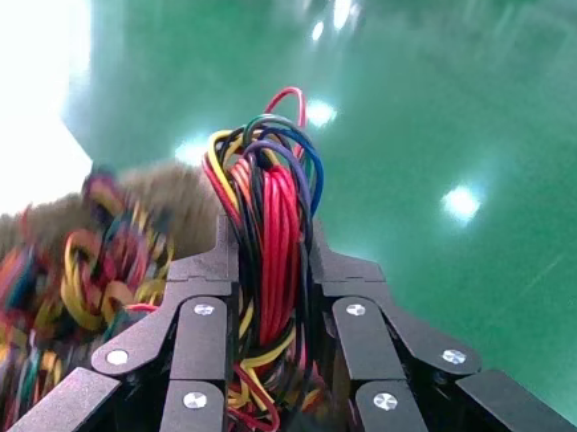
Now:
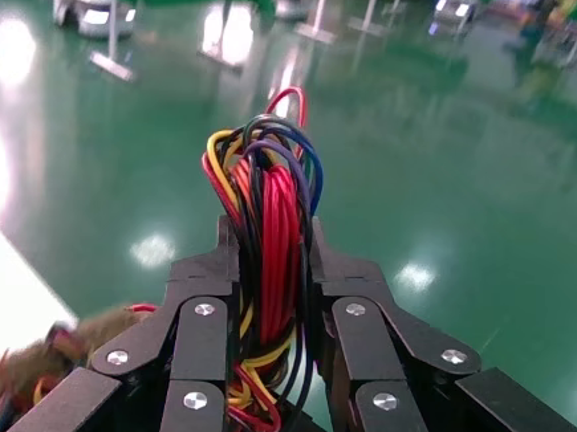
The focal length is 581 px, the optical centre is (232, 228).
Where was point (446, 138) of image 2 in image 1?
[522, 51]
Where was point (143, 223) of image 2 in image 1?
[192, 114]
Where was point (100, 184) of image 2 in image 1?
[146, 73]
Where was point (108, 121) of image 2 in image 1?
[157, 7]
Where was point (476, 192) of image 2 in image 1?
[550, 112]
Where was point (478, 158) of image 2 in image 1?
[555, 75]
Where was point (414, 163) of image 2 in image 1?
[484, 76]
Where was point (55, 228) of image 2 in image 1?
[97, 115]
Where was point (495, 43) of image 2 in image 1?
out of view
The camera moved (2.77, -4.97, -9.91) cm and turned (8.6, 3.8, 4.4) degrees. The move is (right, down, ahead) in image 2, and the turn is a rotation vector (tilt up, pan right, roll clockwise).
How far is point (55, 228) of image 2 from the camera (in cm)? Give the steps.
Same point in image 1: (97, 115)
Lens distortion: small
With the camera's turn undone = (97, 115) rotated by (-8.6, -3.8, -4.4) degrees = (53, 214)
Disparity in y = 214 - 228 = -14 px
Pixels from centre = 214 - 228 = -14 px
Depth = (focal length · move down - pixels from centre · move ahead) / disparity = (581 · (-4.97) - (-14) · (-9.91)) / (-14) = (-2887.57 - 138.74) / (-14) = -3026.31 / (-14) = 216.2 cm
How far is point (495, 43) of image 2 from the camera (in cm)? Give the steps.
Same point in image 1: out of view, so can't triangulate
Depth by eye ≈ 547.2 cm
